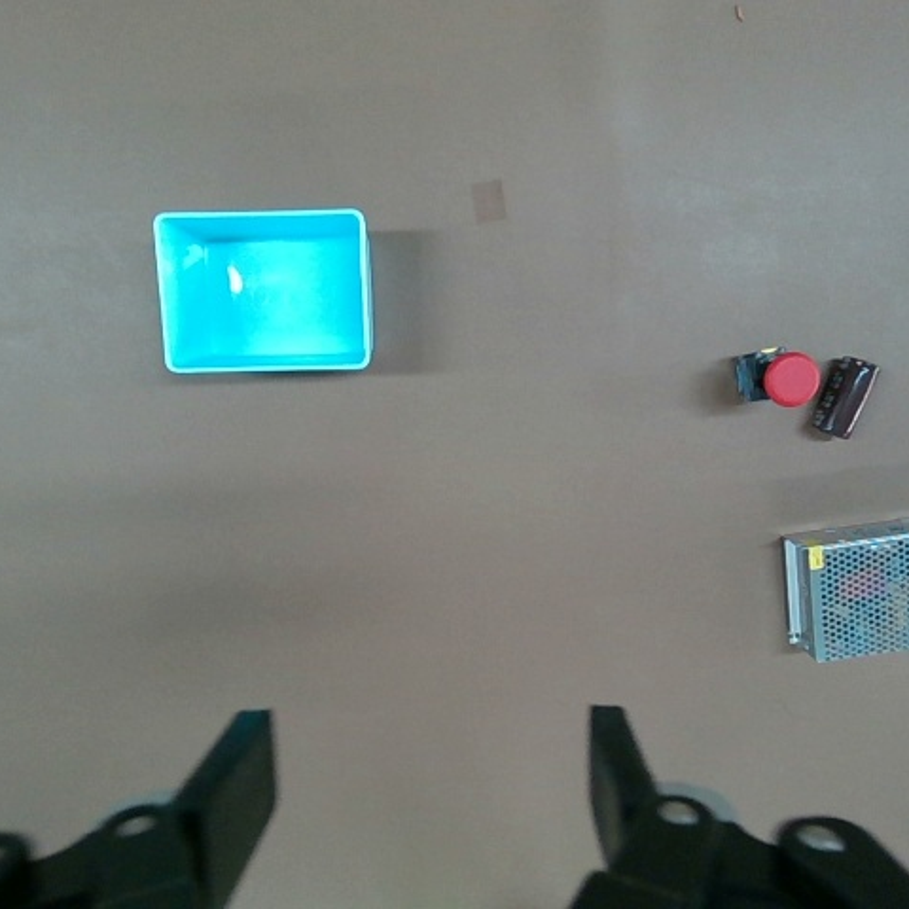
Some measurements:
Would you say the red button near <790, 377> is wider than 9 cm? No
